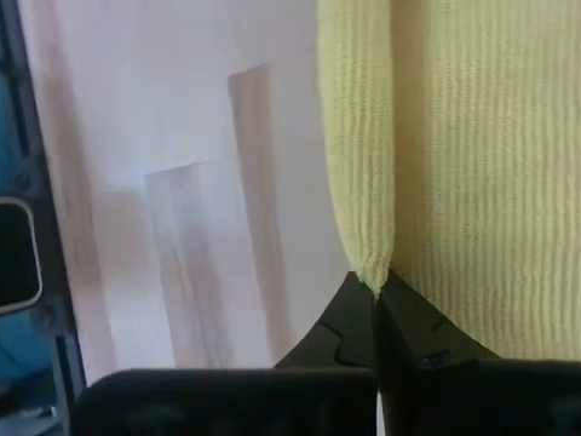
pixel <360, 315> z-depth: 0.077 m
pixel <167, 323> z distance from camera: 0.157 m
depth reading for pixel <513, 28>: 0.081 m
